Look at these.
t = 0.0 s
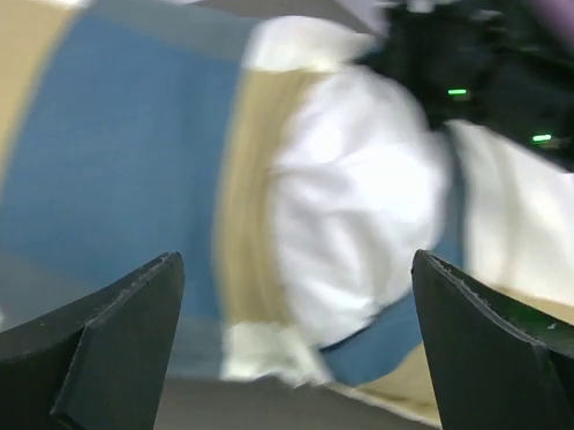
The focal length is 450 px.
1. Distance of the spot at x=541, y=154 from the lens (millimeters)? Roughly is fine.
205 mm.
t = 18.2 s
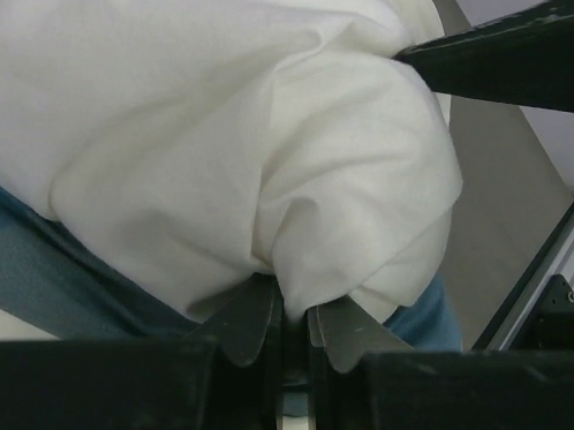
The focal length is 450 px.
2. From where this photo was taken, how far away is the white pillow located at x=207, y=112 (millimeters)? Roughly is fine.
118 mm.
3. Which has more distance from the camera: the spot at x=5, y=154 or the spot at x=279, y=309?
The spot at x=5, y=154.
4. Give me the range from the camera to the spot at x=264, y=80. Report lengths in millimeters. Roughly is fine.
111 mm.
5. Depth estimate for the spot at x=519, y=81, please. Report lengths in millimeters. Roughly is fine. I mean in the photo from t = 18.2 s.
145 mm.
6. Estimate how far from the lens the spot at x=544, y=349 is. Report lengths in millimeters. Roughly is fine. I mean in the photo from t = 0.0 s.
73 mm.
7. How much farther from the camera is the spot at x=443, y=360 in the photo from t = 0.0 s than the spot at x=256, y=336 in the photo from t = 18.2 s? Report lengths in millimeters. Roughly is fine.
38 mm.
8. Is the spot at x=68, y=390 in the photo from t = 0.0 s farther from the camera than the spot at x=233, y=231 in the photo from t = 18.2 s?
No.
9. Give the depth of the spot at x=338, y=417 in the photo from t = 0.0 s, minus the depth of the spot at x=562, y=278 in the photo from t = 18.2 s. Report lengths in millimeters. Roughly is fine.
-211 mm.
